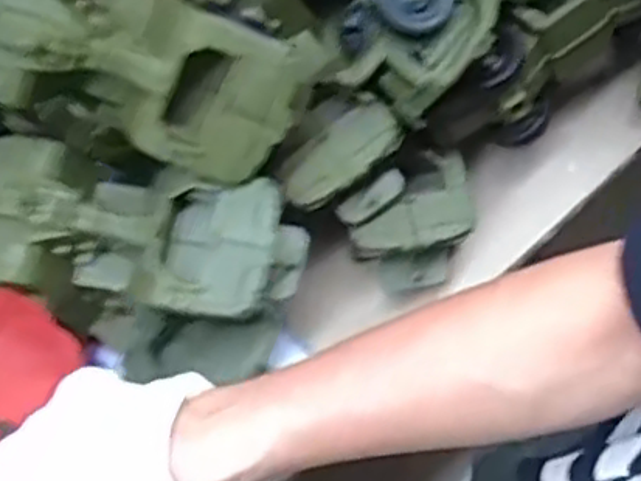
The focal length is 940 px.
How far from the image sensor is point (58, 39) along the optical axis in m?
0.441

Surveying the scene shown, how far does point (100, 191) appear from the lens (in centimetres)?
54.3

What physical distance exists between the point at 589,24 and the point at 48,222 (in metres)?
0.335

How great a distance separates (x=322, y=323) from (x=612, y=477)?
215 mm

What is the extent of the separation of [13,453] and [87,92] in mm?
190

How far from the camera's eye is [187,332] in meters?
0.561

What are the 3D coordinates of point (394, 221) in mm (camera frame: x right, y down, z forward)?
(46, -12, 582)

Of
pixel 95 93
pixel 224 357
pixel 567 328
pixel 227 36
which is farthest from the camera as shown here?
pixel 224 357

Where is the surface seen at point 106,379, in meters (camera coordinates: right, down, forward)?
(-0.109, 0.070, 0.482)

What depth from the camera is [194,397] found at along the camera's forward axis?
0.434 metres

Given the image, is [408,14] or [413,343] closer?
[413,343]

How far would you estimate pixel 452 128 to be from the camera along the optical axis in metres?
0.585

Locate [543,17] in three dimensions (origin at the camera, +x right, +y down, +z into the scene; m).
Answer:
(0.134, -0.133, 0.551)

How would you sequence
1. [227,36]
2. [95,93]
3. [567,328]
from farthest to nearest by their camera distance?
[95,93] → [227,36] → [567,328]

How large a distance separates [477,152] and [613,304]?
25.8 centimetres

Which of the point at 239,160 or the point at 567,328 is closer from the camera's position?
the point at 567,328

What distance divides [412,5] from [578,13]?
12.4 cm

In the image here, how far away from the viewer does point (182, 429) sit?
422mm

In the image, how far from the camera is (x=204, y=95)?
48.6 cm

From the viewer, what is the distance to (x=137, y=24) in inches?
19.53

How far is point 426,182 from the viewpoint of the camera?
58.9 cm

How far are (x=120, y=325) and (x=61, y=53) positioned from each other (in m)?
0.206

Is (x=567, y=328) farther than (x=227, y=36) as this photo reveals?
No
